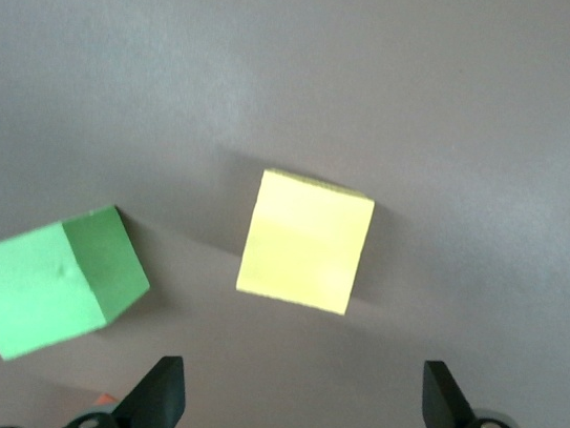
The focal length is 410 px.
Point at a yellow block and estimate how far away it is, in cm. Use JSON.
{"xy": [305, 242], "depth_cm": 21.2}
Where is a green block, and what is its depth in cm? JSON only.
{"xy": [64, 281], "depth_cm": 21.1}
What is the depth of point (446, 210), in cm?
27.4
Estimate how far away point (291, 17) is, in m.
0.248
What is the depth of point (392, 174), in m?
0.268
